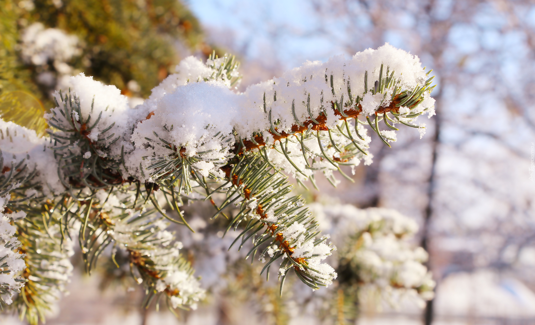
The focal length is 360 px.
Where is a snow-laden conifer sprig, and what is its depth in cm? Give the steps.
Position in the image: (139, 245)
Edge pixels: (92, 200), (196, 305)
Span in the image = √((196 - 92)² + (305 - 200)²) = 148 px
Physical span ≈ 8.8 cm
Distance from the camera = focal length × physical span / span in the image = 360 × 8.8 / 148 = 21.4 cm
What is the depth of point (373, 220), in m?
0.400
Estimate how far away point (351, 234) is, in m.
0.389
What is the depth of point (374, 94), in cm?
15.2
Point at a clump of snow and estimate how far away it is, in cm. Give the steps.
Position in the image: (49, 53)
Edge pixels: (31, 25), (67, 87)
Span in the image = √((67 - 31)² + (87 - 25)²) = 72 px
Physical span ≈ 8.6 cm
Distance from the camera = focal length × physical span / span in the image = 360 × 8.6 / 72 = 43.0 cm
